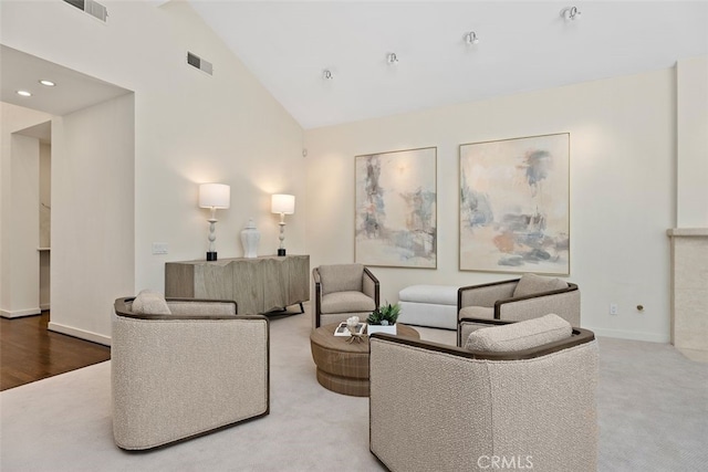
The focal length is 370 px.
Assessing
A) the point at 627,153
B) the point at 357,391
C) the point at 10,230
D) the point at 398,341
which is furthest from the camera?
the point at 10,230

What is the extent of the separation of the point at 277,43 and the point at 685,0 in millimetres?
4269

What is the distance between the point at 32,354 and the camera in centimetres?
355

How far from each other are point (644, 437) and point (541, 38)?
12.3 ft

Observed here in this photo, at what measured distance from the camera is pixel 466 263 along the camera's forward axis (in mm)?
4902

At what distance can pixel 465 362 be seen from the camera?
4.29 feet

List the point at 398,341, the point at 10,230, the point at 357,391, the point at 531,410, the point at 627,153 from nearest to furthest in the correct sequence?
the point at 531,410, the point at 398,341, the point at 357,391, the point at 627,153, the point at 10,230

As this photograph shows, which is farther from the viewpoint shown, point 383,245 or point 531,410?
point 383,245

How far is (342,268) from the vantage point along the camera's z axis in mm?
4641

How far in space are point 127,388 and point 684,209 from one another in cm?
502

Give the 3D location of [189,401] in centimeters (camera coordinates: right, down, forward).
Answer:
(-89, 90, 200)

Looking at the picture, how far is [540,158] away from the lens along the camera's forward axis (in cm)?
447

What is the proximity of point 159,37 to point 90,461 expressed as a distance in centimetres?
396

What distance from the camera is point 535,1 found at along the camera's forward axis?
3623mm

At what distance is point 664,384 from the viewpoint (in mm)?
2820

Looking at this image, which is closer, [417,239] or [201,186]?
[201,186]

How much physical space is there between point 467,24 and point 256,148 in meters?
3.13

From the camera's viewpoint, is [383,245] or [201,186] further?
[383,245]

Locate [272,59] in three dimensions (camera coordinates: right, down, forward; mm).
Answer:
(-1108, -2412, 5031)

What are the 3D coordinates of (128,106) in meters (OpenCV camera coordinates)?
(-2.29, -1.32, 3.76)

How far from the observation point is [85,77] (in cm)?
336

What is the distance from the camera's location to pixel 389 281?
5484 mm

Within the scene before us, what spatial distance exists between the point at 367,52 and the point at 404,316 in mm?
3372
